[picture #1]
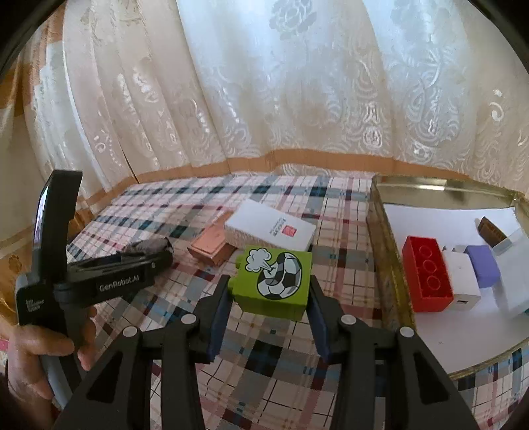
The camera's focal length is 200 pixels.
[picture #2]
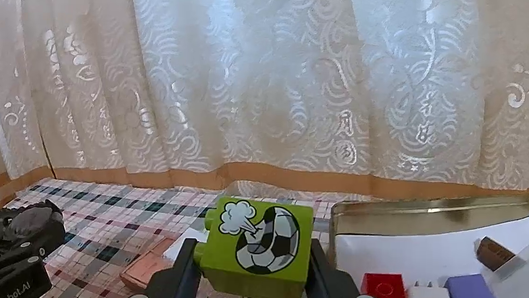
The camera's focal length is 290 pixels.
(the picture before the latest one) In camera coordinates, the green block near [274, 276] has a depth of 10.2 centimetres.
